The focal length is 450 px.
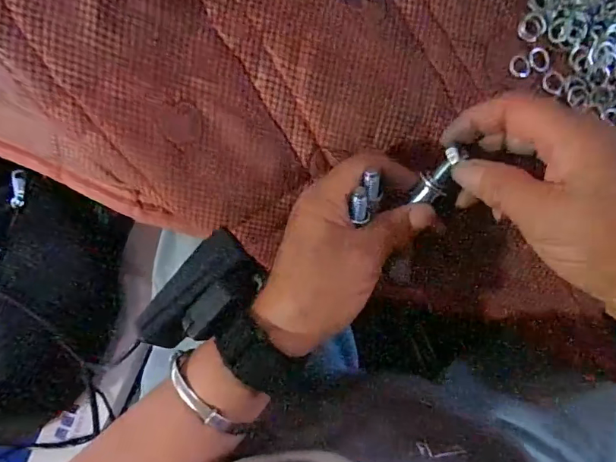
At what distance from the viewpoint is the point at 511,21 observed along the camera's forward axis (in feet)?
0.852

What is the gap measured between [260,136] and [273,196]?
0.120 ft

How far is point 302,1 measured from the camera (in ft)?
0.847

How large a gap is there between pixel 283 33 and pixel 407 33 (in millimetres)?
72

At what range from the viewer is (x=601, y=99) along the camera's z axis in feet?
0.841

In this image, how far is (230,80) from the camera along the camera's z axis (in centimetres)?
26.2

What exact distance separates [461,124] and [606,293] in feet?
0.361

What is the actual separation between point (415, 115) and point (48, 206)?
0.372 meters

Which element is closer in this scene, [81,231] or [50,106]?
[50,106]

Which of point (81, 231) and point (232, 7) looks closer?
point (232, 7)

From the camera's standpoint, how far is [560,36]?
0.850 ft

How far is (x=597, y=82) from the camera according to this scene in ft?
0.841

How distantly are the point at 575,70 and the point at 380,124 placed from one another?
0.406 feet

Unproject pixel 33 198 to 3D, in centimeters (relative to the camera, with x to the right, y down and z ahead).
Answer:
(-25.7, -3.0, 46.3)

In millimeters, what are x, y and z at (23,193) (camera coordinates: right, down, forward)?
(-265, -35, 462)

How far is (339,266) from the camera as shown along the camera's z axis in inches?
8.98

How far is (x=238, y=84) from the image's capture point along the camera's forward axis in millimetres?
264

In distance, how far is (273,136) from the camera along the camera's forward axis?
0.276 metres

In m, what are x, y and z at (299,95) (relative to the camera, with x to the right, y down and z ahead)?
(-0.003, -0.079, 0.267)

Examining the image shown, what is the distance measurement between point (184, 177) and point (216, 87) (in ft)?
0.185
